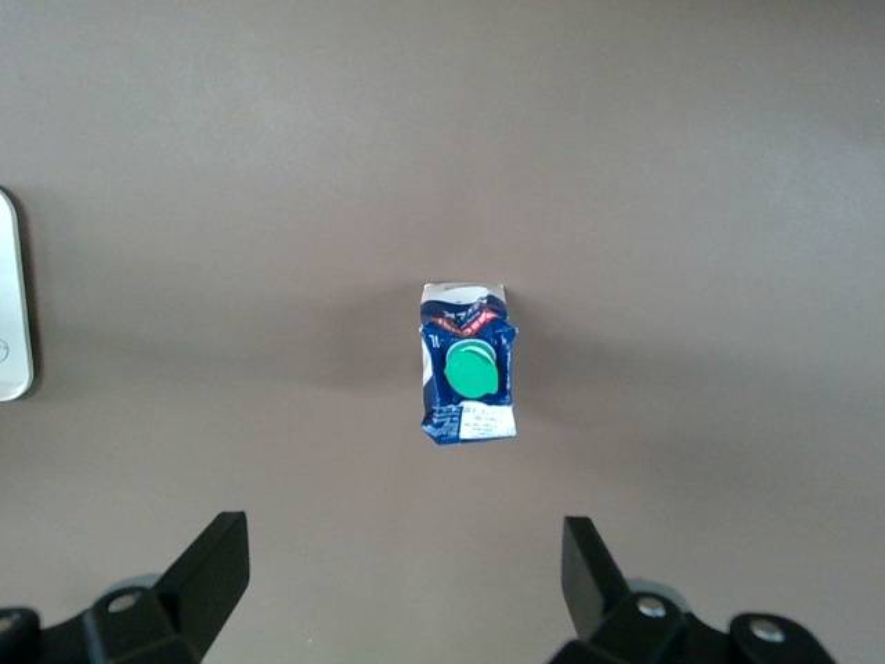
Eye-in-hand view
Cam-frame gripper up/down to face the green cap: Up.
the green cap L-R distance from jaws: 3 centimetres right.
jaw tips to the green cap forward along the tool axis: 16 centimetres.
